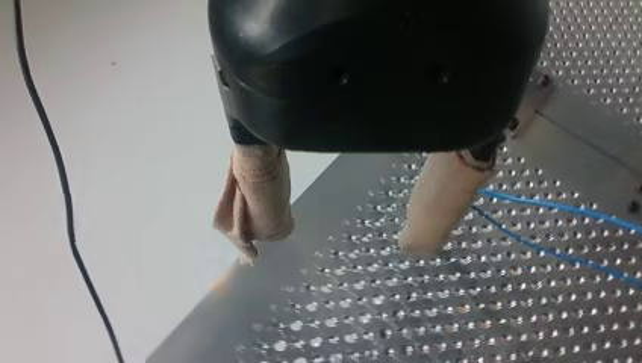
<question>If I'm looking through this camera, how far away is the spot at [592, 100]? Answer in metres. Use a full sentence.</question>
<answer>From the lens, the spot at [592, 100] is about 0.513 metres away.</answer>
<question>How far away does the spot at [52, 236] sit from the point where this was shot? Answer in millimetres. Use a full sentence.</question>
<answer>From where the picture was taken, the spot at [52, 236] is about 387 millimetres away.</answer>
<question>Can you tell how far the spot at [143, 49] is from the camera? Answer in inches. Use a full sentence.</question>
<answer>In this image, the depth of the spot at [143, 49] is roughly 19.4 inches.</answer>
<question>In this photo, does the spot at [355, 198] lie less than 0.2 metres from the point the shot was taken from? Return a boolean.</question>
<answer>false</answer>
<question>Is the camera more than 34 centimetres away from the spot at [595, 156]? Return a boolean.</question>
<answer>true</answer>
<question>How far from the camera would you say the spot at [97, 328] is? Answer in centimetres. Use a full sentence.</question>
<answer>From the viewpoint of this photo, the spot at [97, 328] is 35.7 centimetres away.</answer>
